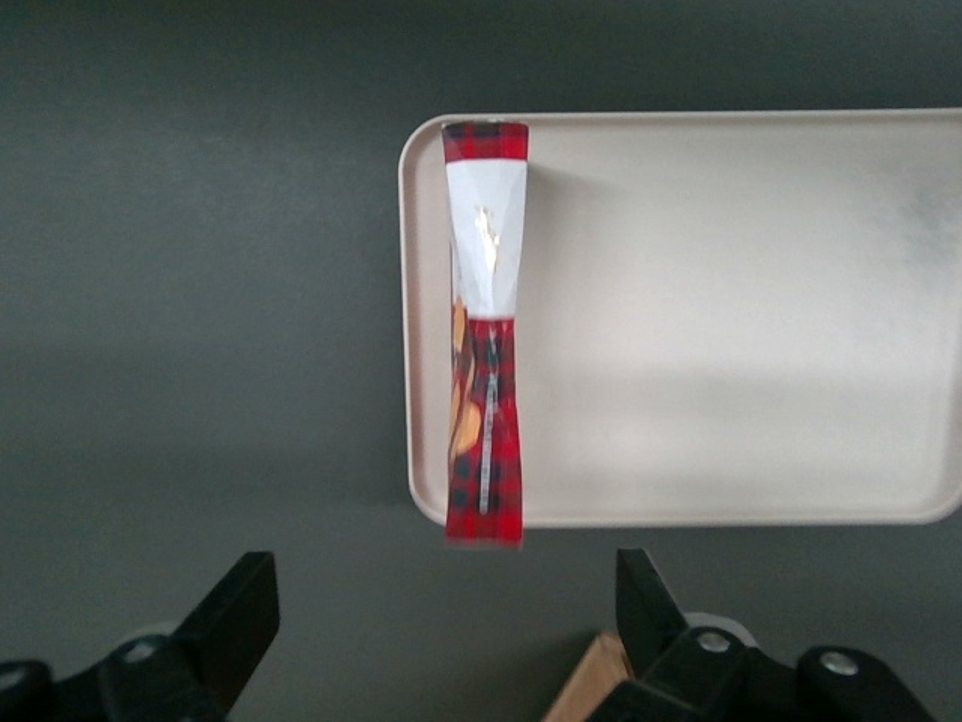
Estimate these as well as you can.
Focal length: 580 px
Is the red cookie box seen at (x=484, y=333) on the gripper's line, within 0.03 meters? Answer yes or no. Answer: No.
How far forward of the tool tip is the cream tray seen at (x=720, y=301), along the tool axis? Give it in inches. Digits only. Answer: 8.8
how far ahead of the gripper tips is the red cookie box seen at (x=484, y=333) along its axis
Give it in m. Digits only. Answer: 0.125
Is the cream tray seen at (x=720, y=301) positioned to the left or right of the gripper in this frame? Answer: right
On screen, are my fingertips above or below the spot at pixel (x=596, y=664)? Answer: Above.
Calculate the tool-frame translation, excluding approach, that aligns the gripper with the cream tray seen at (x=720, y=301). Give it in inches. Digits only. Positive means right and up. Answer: [6.5, 2.3]
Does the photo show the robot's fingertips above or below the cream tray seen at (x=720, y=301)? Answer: Below.
